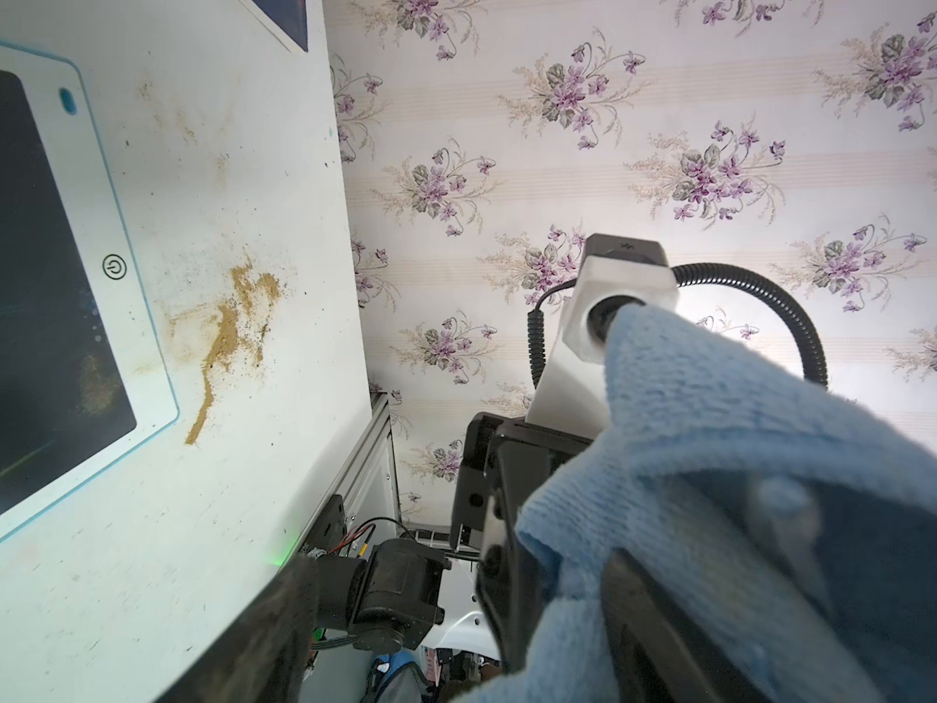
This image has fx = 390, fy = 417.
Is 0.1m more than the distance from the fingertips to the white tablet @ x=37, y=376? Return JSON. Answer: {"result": false}
